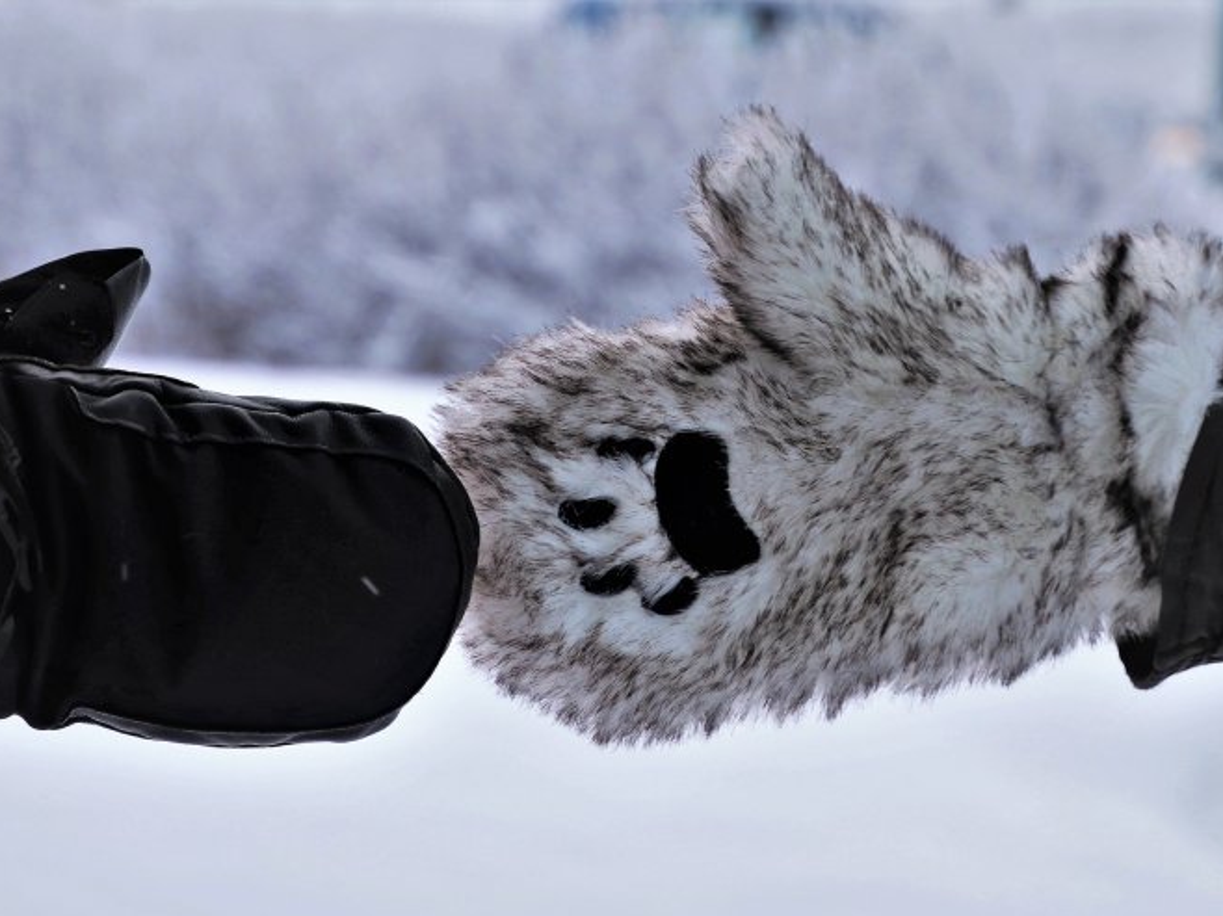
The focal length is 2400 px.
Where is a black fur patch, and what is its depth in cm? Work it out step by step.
Pixel: (701, 506)
Endpoints: (677, 433), (725, 573)
Size in pixels = sqrt((725 - 677)^2 + (573 - 433)^2) = 148 px
Real size ≈ 5.0 cm
Depth = focal length * real size / size in pixels = 2400 * 5.0 / 148 = 81.1 cm
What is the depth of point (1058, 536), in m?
0.79
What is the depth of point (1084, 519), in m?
0.79
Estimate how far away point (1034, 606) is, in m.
0.80
